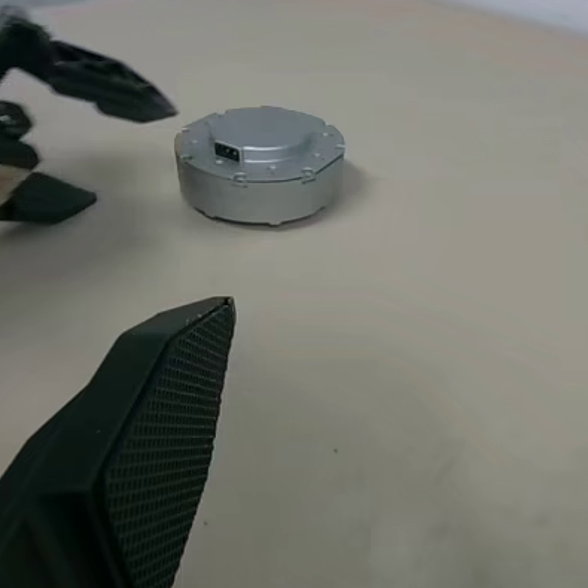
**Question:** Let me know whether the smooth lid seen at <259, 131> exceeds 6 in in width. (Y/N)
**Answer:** N

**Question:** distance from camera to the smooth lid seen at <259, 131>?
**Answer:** Its depth is about 318 mm.

